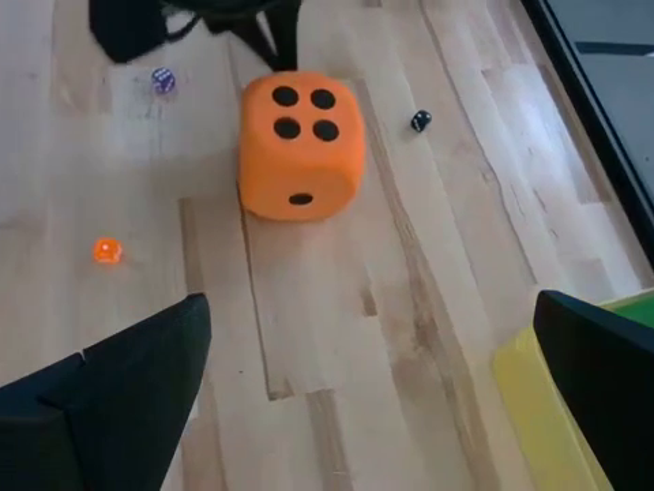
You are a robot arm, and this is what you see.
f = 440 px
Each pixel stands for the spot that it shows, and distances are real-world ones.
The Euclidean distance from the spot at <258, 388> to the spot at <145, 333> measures 0.22 m.
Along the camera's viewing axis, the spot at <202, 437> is 0.27 m out.
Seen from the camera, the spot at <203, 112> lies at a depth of 0.37 m.
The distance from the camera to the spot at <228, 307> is 0.31 m.
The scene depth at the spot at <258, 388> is 0.29 m.
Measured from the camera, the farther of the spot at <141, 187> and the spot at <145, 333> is the spot at <141, 187>.
